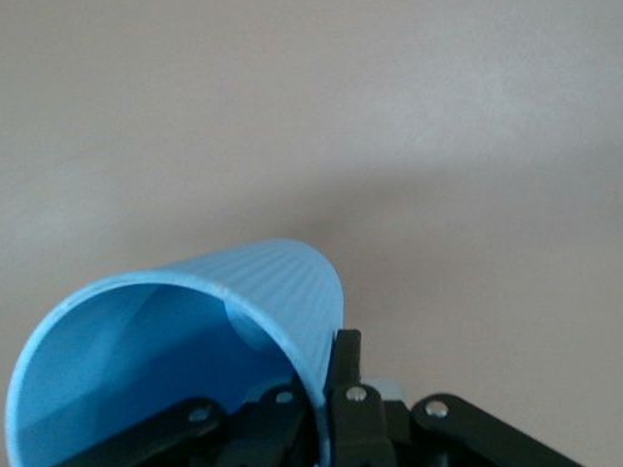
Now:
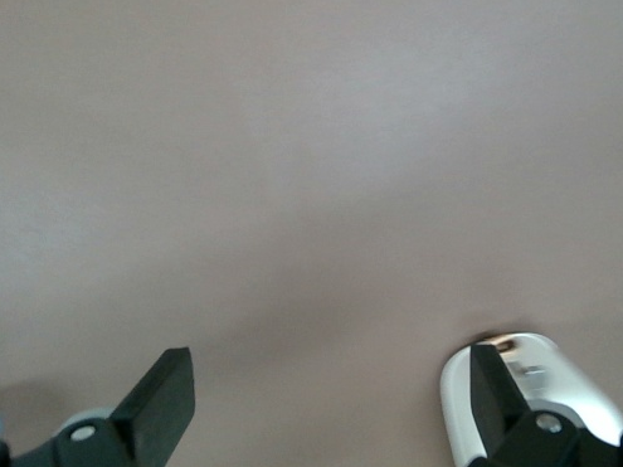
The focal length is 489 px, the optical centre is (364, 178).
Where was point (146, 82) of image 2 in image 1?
[10, 162]
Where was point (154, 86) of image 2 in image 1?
[18, 168]
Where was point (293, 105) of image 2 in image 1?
[185, 213]
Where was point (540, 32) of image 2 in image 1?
[529, 153]
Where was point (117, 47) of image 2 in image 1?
out of view
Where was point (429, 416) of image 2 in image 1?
out of view
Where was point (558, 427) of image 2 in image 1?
on the gripper
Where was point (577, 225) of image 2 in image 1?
[550, 423]
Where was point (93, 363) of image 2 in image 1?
out of view
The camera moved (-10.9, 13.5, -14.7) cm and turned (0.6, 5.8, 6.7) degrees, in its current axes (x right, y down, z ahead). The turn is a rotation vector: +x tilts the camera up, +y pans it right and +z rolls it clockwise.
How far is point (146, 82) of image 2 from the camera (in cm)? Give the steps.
Same point in image 1: (10, 162)
Lens distortion: small
Corrected for the turn = (10, 162) rotated by (-0.6, -5.8, -6.7) degrees = (-71, 214)
Shift in x = -71 - 146 = -217 px
Pixels from centre = -71 - 364 = -435 px
Depth = (focal length * move right - pixels from centre * move ahead) / shift = (489 * (-10.9) - (-435) * (-14.7)) / (-217) = (-5330.1 - 6394.5) / (-217) = -11724.6 / (-217) = 54.0 cm
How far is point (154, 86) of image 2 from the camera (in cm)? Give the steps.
Same point in image 1: (18, 168)
Lens distortion: small
Corrected for the turn = (18, 168) rotated by (-0.6, -5.8, -6.7) degrees = (-61, 219)
Shift in x = -61 - 154 = -215 px
Pixels from centre = -61 - 364 = -425 px
Depth = (focal length * move right - pixels from centre * move ahead) / shift = (489 * (-10.9) - (-425) * (-14.7)) / (-215) = (-5330.1 - 6247.5) / (-215) = -11577.6 / (-215) = 53.8 cm
